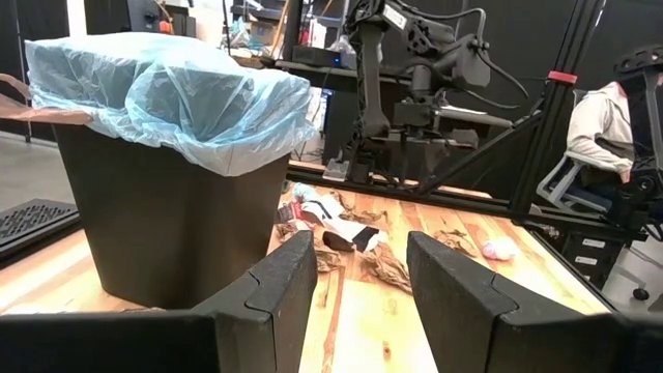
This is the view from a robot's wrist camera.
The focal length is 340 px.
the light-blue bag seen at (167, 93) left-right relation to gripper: Left.
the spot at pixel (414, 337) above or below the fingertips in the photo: Below.
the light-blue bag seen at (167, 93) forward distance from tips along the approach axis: 14.1 cm.
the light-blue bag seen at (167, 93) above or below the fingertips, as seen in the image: Above.
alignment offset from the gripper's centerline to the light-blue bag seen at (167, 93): Left 12.5 cm, up 4.0 cm.
